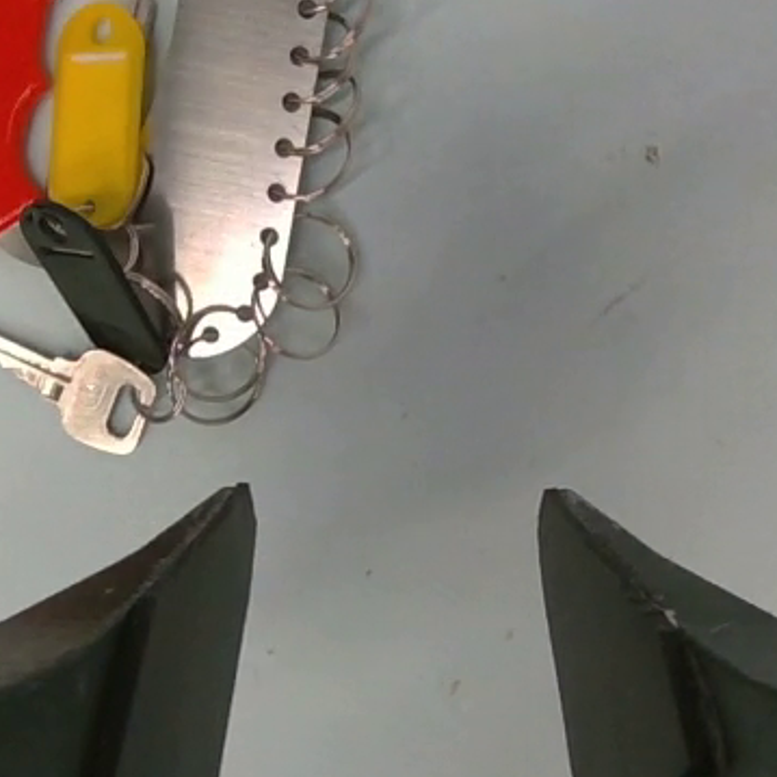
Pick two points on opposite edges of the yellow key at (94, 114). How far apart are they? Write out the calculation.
Real size ~ 1.9 cm
Edge pixels: (55, 112), (143, 118)
Apparent size = sqrt((143 - 55)**2 + (118 - 112)**2) = 88 px
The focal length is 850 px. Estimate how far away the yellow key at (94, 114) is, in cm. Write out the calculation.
Distance = focal length * real size / apparent size = 850 * 1.9 / 88 = 18.4 cm
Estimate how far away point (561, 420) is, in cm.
21.4
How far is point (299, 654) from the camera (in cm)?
22.0
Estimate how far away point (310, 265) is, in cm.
20.2
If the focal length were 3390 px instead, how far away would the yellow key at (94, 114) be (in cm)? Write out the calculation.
Distance = focal length * real size / apparent size = 3390 * 1.9 / 88 = 73.2 cm
